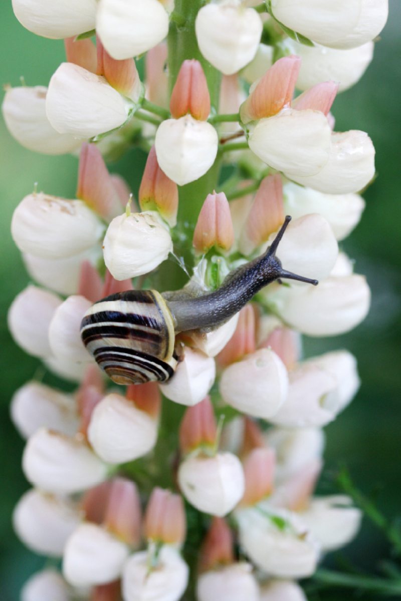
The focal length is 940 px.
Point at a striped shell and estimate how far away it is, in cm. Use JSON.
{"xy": [131, 337], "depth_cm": 15.8}
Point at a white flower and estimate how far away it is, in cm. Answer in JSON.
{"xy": [323, 305], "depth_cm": 18.3}
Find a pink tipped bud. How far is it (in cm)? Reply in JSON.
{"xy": [263, 214], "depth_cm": 17.1}
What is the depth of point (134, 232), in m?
0.157
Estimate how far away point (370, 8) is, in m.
0.160
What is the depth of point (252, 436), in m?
0.197
